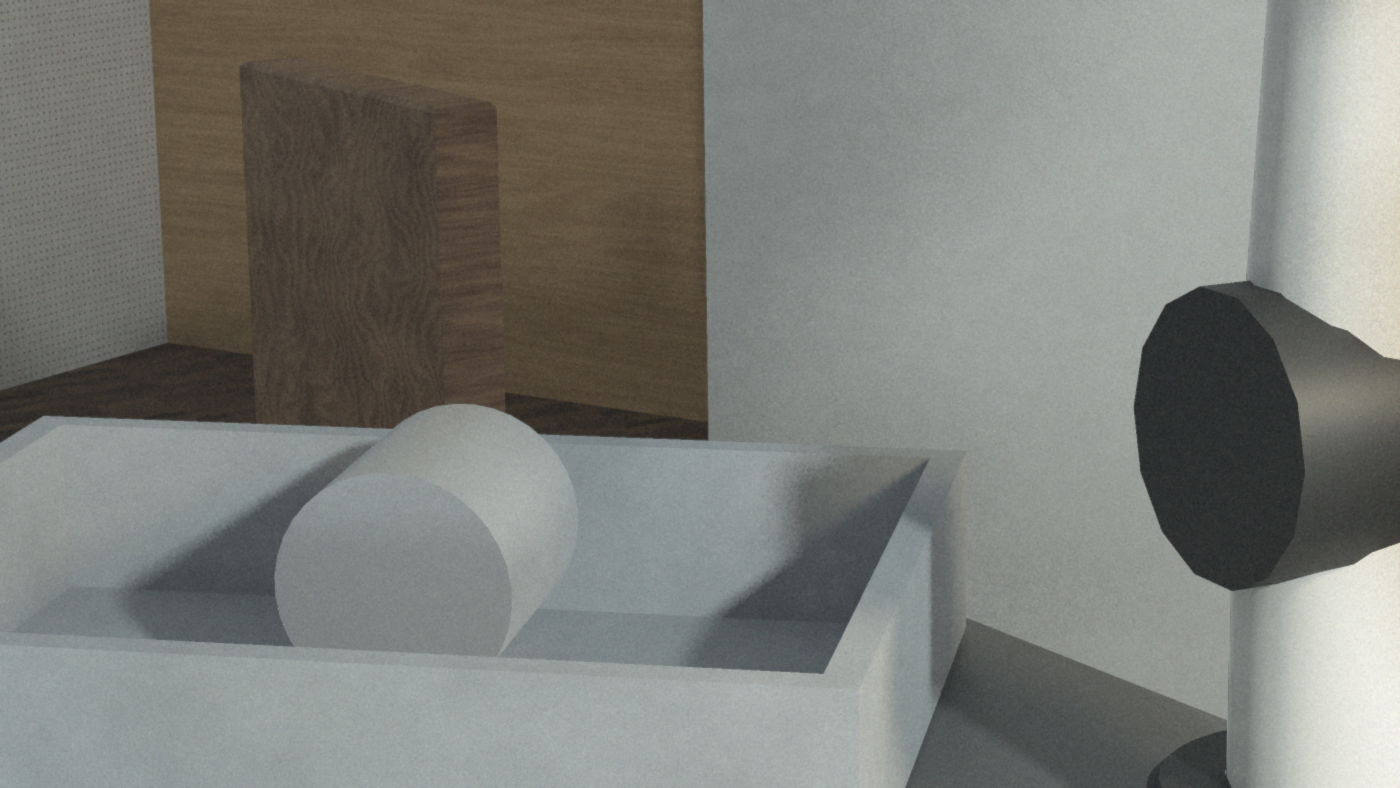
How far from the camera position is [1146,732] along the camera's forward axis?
1197 mm

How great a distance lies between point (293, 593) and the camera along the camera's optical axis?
1172 millimetres

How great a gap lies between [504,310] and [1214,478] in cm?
431.7

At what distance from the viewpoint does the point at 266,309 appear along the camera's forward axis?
8.301ft

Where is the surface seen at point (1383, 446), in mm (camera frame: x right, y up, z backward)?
(207, -16, -966)

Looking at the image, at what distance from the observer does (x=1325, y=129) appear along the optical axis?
3.148 ft

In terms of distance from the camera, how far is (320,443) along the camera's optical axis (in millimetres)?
1340

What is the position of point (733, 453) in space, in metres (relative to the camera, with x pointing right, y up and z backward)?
(0.014, -0.024, -1.305)

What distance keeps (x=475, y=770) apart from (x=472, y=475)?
160 millimetres

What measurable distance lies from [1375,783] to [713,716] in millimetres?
211

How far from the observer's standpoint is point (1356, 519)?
0.971 metres

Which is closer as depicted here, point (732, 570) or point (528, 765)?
point (528, 765)

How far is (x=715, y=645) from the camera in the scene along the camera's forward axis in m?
1.287

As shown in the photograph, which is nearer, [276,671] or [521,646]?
[276,671]

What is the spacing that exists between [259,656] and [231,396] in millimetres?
4312

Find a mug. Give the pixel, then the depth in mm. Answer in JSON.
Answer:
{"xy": [431, 539], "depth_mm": 1157}

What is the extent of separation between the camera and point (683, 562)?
1.320 metres

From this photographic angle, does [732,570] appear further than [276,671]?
Yes
